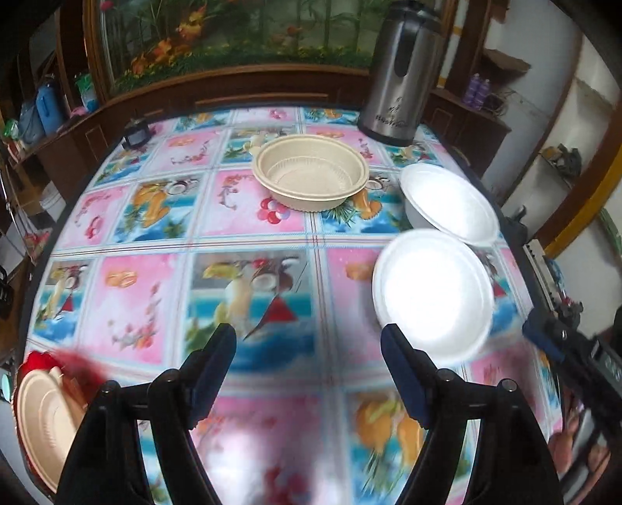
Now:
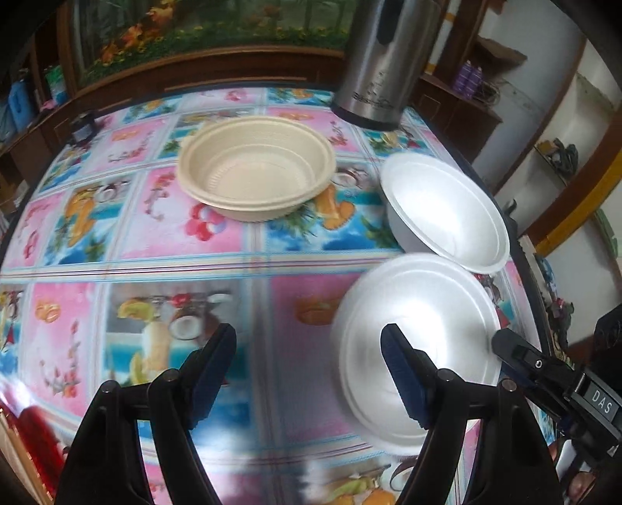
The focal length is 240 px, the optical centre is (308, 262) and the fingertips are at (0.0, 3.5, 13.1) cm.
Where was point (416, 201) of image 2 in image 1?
[427, 200]
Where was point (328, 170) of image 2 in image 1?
[363, 177]
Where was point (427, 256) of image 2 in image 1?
[434, 231]
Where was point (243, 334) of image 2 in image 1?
[309, 286]
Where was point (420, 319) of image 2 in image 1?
[432, 277]
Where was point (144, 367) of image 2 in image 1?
[227, 313]
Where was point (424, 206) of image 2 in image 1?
[434, 204]
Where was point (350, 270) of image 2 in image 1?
[381, 246]
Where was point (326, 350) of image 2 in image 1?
[368, 298]
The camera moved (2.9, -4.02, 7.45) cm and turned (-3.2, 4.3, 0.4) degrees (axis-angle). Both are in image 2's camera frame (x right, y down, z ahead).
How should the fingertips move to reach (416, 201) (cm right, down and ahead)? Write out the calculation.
Match in image 1: (427, 200)
Lens distortion: too large to triangulate
Estimated depth ≈ 23.8 cm
Right of the camera ≈ 11.8 cm
Down from the camera ≈ -6.7 cm
Offset = (right, down, depth) - fingertips = (11.8, -6.7, 23.8) - (0.0, 3.5, 13.1) = (11.8, -10.2, 10.7) cm
Would closing now pinch that exact spot? no
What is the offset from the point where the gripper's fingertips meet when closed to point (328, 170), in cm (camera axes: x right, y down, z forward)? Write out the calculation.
Match in image 1: (363, 177)
Lens distortion: too large to triangulate
Estimated depth ≈ 18.9 cm
Right of the camera ≈ 1.7 cm
Down from the camera ≈ -7.7 cm
Offset = (right, down, depth) - fingertips = (1.7, -7.7, 18.9) - (0.0, 3.5, 13.1) = (1.7, -11.2, 5.8) cm
Would closing now pinch that exact spot? no
